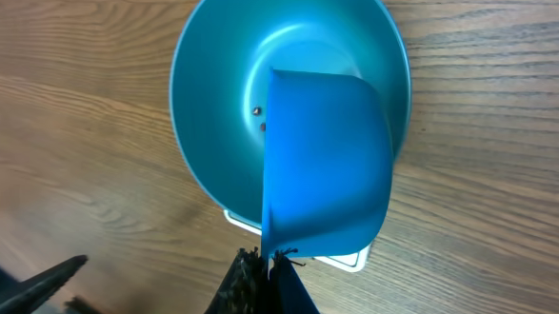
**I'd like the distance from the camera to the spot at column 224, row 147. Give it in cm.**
25.7 centimetres

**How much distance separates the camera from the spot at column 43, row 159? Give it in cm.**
51.7 centimetres

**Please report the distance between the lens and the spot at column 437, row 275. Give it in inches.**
10.3 inches

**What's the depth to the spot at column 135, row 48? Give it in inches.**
14.9 inches

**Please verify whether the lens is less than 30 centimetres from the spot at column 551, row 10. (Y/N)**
Y

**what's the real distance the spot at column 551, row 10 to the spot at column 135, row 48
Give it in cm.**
40.0 centimetres

